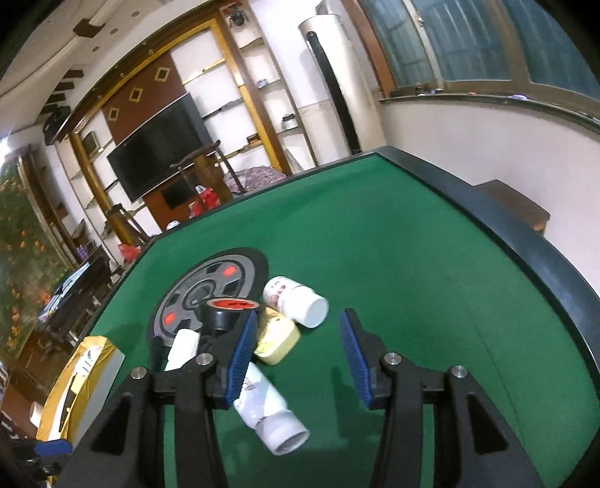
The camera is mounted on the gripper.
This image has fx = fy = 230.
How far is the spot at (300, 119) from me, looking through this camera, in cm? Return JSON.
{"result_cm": 177.9}
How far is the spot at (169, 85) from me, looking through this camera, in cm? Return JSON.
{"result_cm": 156.9}
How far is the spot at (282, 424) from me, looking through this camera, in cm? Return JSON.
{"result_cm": 11.4}
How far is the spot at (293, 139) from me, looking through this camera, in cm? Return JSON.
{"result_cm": 200.0}
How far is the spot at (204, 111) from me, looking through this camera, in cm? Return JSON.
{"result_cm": 180.8}
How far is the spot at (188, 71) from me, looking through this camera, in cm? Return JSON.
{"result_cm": 154.7}
